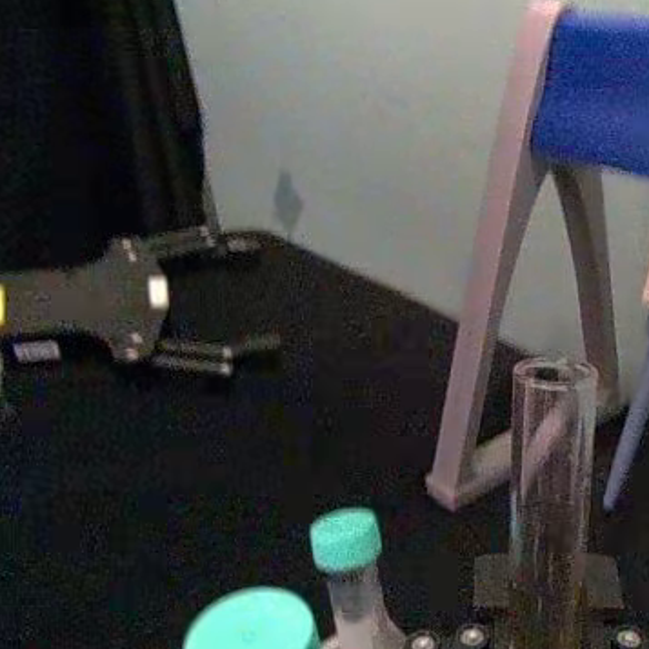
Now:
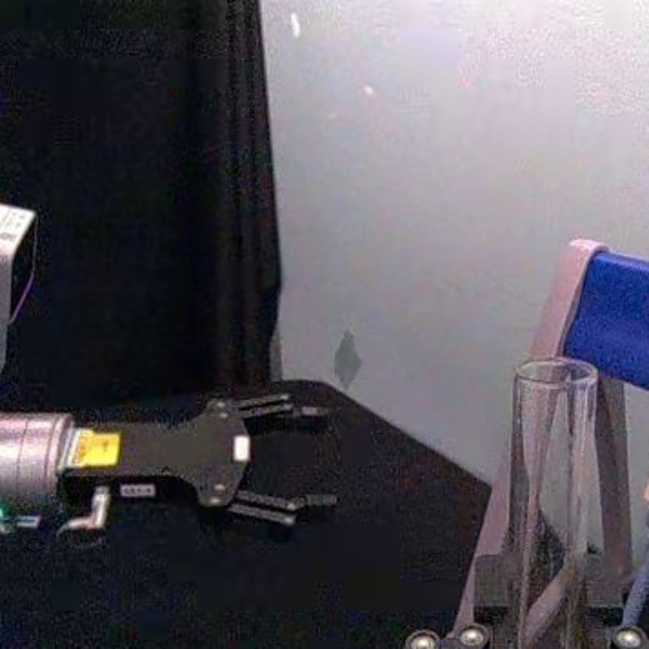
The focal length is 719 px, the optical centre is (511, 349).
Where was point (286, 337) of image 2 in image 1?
[216, 183]
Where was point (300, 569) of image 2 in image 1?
[246, 426]
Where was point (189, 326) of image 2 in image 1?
[103, 177]
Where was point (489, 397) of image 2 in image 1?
[445, 225]
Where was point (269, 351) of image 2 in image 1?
[201, 201]
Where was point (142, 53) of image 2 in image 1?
out of view
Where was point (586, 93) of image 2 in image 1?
out of view
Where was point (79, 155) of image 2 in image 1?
out of view
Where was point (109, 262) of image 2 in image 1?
out of view
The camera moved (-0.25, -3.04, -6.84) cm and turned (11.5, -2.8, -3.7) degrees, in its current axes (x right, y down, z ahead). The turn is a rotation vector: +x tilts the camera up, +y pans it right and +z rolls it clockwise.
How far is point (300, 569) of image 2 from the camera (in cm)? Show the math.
In image 1: (246, 426)
Lens distortion: small
With the camera's turn undone = (246, 426) rotated by (-11.5, 2.8, 3.7) degrees = (266, 558)
Disparity in x = 266 - 300 = -34 px
Pixels from centre = 266 - 511 = -245 px
Depth = (focal length × move right - pixels from centre × move ahead) / disparity = (719 × (-0.25) - (-245) × (-6.84)) / (-34) = (-179.75 - 1675.8) / (-34) = -1855.55 / (-34) = 54.6 cm
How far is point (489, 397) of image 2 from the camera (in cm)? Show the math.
In image 1: (445, 225)
Lens distortion: small
With the camera's turn undone = (445, 225) rotated by (-11.5, 2.8, 3.7) degrees = (484, 368)
Disparity in y = 368 - 397 = -29 px
Pixels from centre = 368 - 349 = 19 px
Depth = (focal length × move down - pixels from centre × move ahead) / disparity = (719 × (-3.04) - 19 × (-6.84)) / (-29) = (-2185.76 - (-129.96)) / (-29) = -2055.8 / (-29) = 70.9 cm
